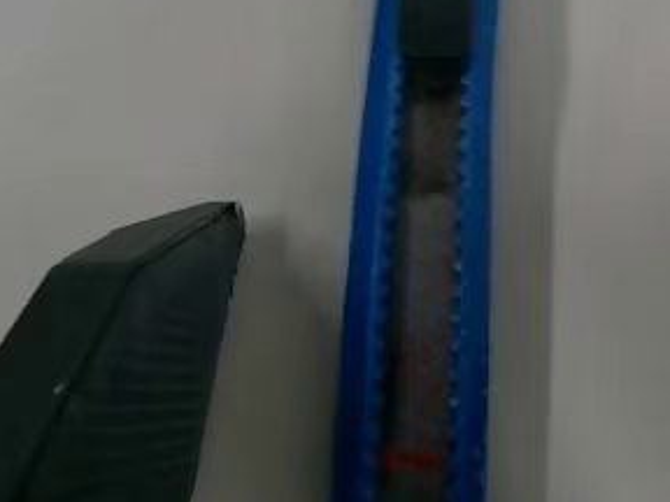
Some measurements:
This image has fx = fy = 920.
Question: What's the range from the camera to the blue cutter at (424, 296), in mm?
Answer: Roughly 107 millimeters.

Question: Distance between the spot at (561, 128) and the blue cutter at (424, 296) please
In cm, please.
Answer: They're about 3.2 centimeters apart.

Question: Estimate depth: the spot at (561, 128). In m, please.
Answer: The depth is 0.120 meters.

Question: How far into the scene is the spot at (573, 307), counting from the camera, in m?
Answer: Close to 0.111 meters.

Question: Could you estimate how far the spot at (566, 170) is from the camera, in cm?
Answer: Roughly 11.7 centimeters.

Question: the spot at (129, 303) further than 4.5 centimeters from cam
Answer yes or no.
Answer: yes

